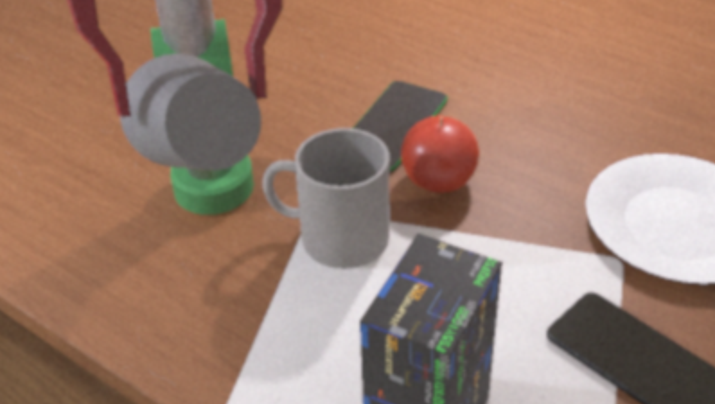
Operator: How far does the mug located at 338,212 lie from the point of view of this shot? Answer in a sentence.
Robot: The z-distance from the camera to the mug located at 338,212 is 34.3 inches.
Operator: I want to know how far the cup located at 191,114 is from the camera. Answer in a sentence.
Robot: The camera is separated from the cup located at 191,114 by 18.6 inches.
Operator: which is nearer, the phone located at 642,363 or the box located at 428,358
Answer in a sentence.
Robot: Between the phone located at 642,363 and the box located at 428,358, the one closer to the camera is the box.
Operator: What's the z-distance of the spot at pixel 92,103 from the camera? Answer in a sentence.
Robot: The spot at pixel 92,103 appears at a camera distance of 44.6 inches.
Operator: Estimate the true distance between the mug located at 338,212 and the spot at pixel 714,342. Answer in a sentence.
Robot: A straight line from the mug located at 338,212 to the spot at pixel 714,342 would be 14.0 inches long.
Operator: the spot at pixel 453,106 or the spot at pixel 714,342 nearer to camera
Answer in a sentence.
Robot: In the depth comparison of the spot at pixel 453,106 and the spot at pixel 714,342, the closer one is the spot at pixel 714,342.
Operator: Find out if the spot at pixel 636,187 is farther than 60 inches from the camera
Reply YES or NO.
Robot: NO
